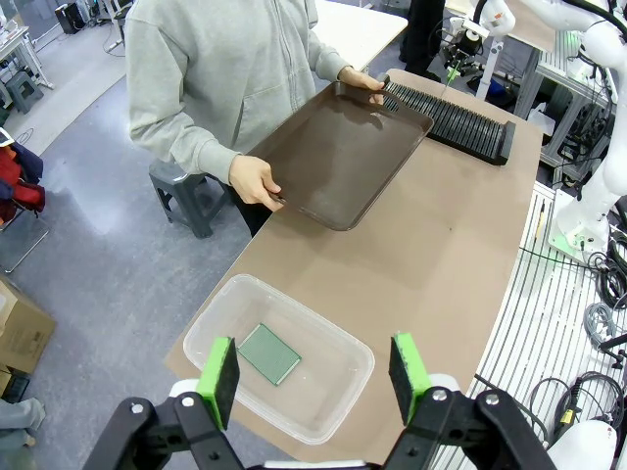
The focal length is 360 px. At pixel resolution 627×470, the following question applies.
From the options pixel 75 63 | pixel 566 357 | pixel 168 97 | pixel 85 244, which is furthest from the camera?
pixel 75 63

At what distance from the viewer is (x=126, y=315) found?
1676 millimetres

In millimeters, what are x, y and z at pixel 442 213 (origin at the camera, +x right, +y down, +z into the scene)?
(325, -63, 855)

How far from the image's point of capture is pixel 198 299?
5.630ft

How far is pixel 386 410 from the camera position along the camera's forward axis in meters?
0.635

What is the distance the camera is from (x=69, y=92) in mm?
2869

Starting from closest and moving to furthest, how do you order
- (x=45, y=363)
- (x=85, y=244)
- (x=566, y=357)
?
(x=566, y=357)
(x=45, y=363)
(x=85, y=244)

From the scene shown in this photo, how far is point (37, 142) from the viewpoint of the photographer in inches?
98.78

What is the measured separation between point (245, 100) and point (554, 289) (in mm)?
990

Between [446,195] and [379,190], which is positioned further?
[446,195]

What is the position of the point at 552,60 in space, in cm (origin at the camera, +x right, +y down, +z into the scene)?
(134.3, -100.9, 148.7)

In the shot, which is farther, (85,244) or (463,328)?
(85,244)

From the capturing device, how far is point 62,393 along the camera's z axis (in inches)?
56.55

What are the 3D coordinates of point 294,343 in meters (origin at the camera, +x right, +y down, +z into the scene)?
(-0.041, 0.218, 0.716)

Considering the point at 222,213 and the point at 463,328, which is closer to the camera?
the point at 463,328

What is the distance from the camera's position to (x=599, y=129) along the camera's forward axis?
1.706 m

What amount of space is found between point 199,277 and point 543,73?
2.163 meters

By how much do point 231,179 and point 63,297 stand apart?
179.4cm

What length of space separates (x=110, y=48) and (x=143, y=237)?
2.964 m

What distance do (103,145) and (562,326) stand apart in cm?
298.9

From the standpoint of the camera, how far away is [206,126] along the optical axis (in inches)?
31.33

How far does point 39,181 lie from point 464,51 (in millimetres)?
3010

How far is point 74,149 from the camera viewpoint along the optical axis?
2.381m
